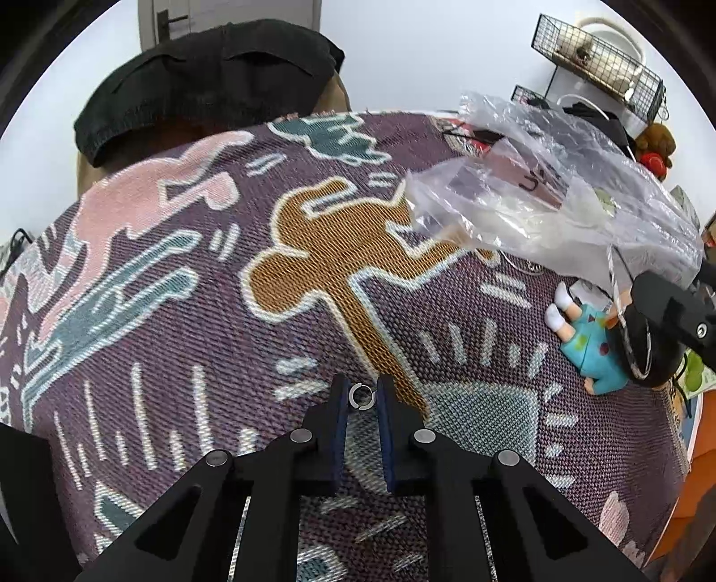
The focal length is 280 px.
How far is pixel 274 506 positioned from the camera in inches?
2.01

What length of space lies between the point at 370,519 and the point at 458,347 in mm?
102

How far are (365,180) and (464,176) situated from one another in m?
0.082

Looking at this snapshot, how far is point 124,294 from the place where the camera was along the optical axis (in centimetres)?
14.1

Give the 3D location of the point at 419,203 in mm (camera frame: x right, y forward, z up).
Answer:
(36, 157, 66)

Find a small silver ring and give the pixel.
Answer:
(361, 396)

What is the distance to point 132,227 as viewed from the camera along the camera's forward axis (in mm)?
172

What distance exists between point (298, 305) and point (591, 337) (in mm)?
186

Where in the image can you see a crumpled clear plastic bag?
(537,201)

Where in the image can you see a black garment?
(210,75)

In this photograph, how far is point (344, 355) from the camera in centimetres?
13.9

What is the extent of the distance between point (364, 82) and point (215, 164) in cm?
103.6

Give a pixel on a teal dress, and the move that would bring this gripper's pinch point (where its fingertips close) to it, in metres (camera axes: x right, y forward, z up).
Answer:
[586,344], offset (0.147, 0.002, 0.013)

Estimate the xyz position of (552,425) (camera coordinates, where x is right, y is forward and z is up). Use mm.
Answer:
(116, 126, -69)

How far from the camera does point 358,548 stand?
9.2cm

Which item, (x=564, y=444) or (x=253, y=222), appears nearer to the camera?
(x=564, y=444)

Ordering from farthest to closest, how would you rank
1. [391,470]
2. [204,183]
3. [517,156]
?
[204,183]
[517,156]
[391,470]

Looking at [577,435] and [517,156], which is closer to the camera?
[577,435]

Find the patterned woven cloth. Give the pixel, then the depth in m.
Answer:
(223,313), 0.143 m

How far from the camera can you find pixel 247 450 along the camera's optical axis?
0.361 feet

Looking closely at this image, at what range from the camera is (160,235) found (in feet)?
0.555

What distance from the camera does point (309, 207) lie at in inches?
7.47
